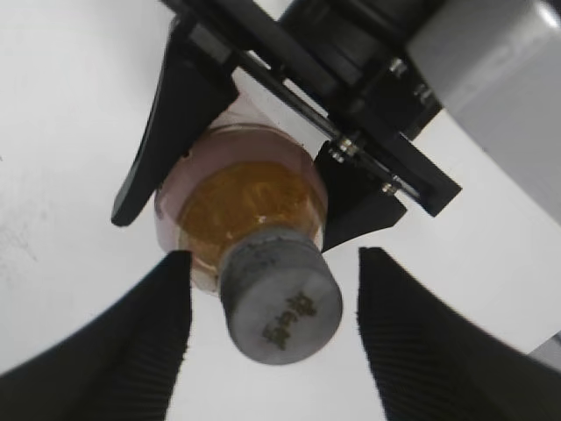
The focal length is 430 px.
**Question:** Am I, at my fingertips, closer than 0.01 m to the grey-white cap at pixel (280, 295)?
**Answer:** No

